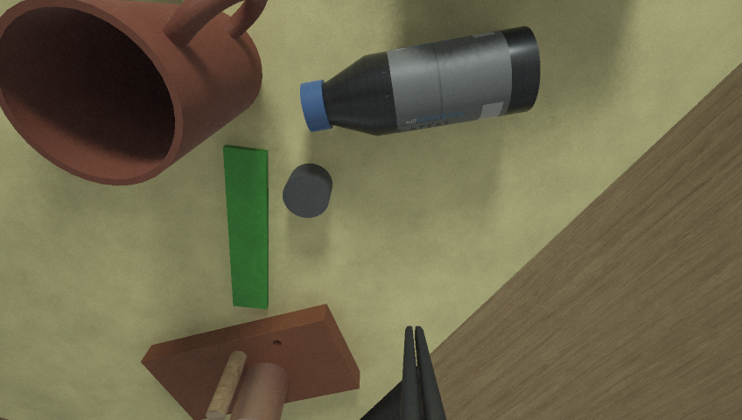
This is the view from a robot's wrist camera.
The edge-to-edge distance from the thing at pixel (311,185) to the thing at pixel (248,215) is 0.016 meters.
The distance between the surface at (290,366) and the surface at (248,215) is 0.161 meters.
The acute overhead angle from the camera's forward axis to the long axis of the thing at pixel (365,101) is 80°.
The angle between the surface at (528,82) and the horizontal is 5°.
